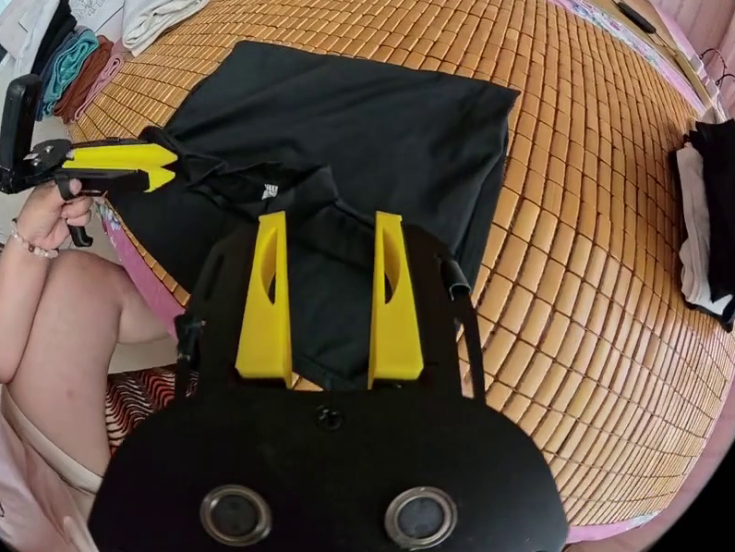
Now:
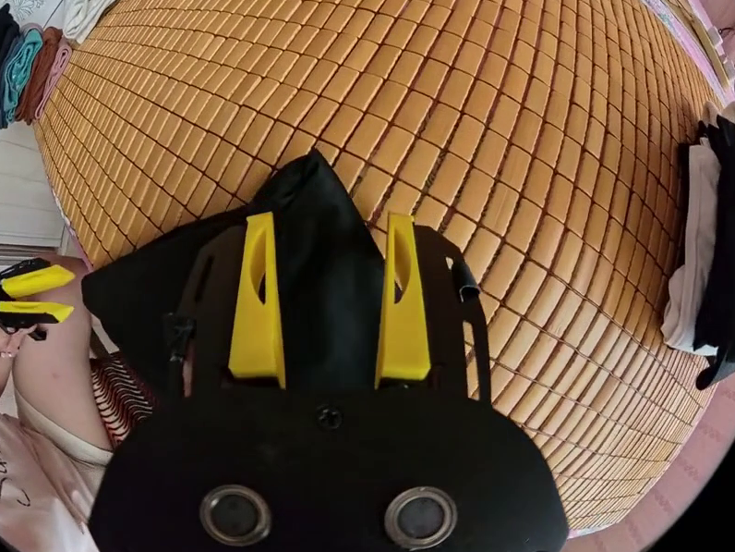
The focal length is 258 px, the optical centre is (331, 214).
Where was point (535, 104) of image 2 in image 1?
[562, 129]
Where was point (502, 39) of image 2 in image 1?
[533, 84]
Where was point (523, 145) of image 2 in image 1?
[558, 157]
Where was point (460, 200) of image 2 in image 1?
[525, 192]
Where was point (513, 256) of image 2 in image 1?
[567, 233]
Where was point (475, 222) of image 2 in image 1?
[538, 208]
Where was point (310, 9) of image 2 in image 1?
[388, 54]
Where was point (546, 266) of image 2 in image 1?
[590, 241]
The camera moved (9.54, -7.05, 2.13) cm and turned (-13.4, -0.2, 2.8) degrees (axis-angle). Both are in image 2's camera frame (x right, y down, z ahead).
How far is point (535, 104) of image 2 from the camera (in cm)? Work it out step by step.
Same point in image 1: (562, 129)
Lens distortion: too large to triangulate
Estimated depth ≈ 17.9 cm
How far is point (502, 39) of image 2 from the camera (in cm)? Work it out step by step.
Same point in image 1: (533, 84)
Lens distortion: too large to triangulate
Estimated depth ≈ 19.1 cm
